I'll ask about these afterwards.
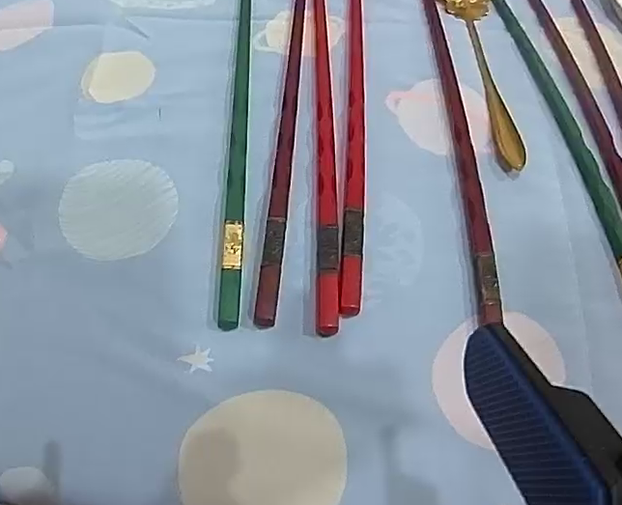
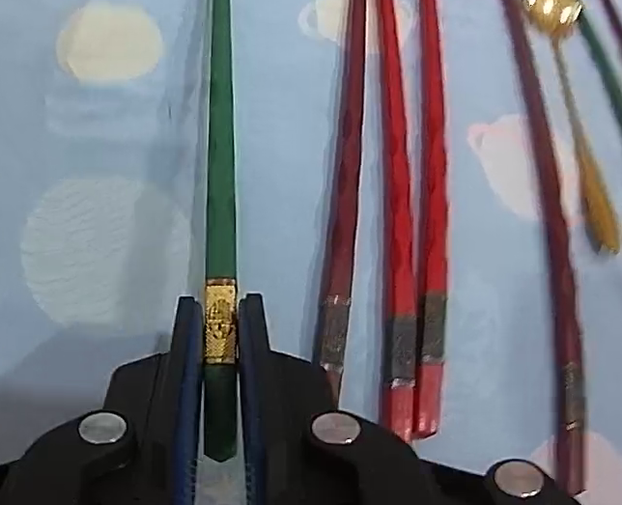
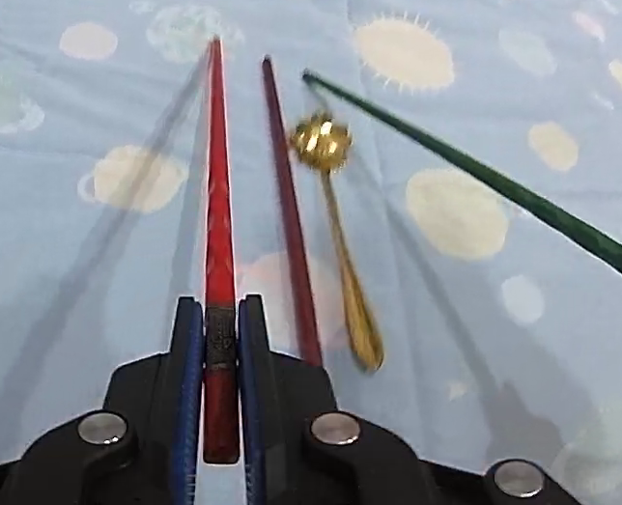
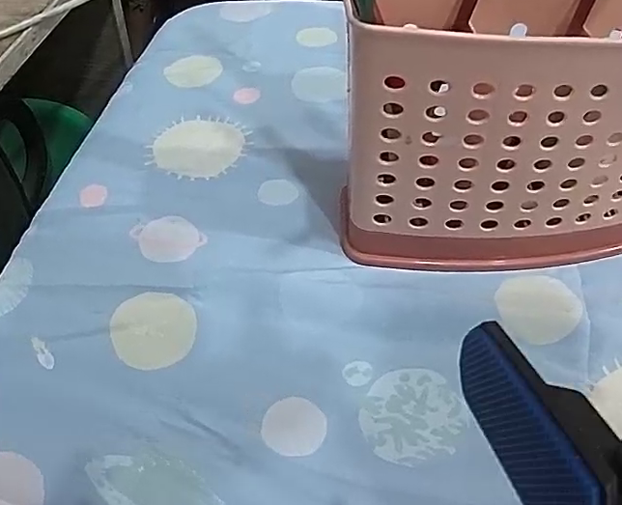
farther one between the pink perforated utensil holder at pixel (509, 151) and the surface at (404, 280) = surface at (404, 280)
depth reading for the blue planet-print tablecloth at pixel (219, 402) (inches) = 11
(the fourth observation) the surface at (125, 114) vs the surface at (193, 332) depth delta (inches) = 4
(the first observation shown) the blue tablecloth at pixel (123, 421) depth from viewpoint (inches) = 7
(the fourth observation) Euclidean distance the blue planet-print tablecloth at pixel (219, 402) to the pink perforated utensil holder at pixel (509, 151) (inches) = 7
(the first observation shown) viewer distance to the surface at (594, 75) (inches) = 10
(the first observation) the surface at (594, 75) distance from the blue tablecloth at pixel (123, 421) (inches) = 10
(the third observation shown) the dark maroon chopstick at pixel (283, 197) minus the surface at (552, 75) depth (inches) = -4
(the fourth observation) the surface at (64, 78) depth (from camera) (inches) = 26
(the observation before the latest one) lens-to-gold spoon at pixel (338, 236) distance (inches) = 10
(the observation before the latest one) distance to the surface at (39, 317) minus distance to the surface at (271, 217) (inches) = -2
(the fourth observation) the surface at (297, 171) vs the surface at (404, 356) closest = surface at (404, 356)
